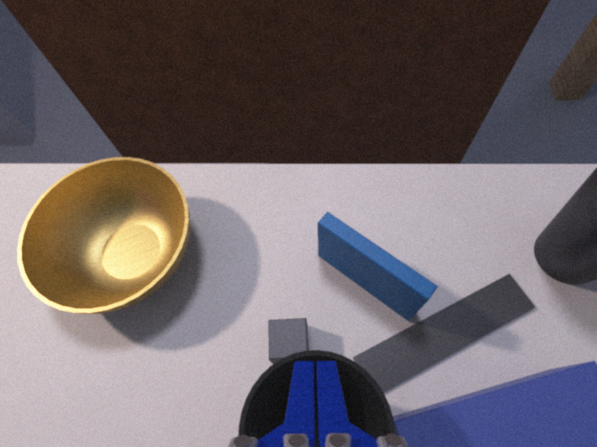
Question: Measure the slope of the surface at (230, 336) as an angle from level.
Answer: 0°

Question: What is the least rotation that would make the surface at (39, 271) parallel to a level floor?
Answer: 71°

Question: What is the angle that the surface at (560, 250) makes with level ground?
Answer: 84°

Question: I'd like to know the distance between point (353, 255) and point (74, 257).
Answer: 25.6 centimeters

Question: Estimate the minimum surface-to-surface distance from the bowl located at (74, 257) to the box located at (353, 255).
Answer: 10.7 centimeters

